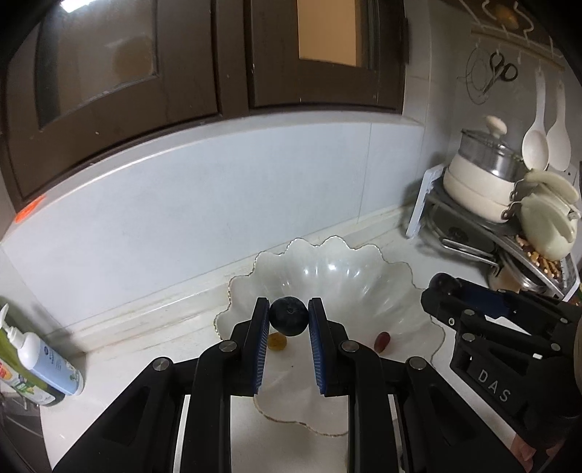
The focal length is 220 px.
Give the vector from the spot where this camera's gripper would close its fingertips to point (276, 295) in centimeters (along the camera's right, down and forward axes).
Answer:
(-1.8, 3.9, 20.1)

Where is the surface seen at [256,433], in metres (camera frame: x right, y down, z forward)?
(-0.038, 0.222, 0.196)

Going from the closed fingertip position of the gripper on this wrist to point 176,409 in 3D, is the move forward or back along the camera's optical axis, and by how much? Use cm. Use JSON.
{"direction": "back", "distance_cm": 7.9}

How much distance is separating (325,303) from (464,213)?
30.4 centimetres

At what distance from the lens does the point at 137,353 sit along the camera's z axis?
0.867ft

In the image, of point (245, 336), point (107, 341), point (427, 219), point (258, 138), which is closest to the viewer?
point (245, 336)

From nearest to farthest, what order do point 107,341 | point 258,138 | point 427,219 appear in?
1. point 258,138
2. point 107,341
3. point 427,219

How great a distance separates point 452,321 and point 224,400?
12.7cm

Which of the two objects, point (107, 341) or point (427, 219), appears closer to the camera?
point (107, 341)

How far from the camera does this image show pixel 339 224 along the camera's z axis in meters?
0.41

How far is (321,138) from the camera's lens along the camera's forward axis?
0.28 m

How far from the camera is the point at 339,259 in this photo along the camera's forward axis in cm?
35.2

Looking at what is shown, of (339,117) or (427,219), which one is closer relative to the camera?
(339,117)

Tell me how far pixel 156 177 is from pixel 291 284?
9.58 inches

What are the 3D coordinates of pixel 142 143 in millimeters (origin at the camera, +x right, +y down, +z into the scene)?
(-188, -133, 220)

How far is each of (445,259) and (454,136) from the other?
0.36 m

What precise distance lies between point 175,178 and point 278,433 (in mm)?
319

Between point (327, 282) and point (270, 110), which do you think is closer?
point (270, 110)

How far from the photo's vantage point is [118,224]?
0.20 metres

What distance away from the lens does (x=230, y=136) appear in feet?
0.73

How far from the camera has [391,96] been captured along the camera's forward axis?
361 millimetres

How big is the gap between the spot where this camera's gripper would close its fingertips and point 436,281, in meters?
0.11

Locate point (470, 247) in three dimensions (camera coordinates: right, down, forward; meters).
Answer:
(0.356, 0.001, 0.331)

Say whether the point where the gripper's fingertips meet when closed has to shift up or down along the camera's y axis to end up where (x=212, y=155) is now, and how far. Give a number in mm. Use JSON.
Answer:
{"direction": "up", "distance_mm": 137}

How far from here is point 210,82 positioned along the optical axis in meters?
0.22

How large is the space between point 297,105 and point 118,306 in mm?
417

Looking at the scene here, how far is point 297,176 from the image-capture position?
0.980 ft
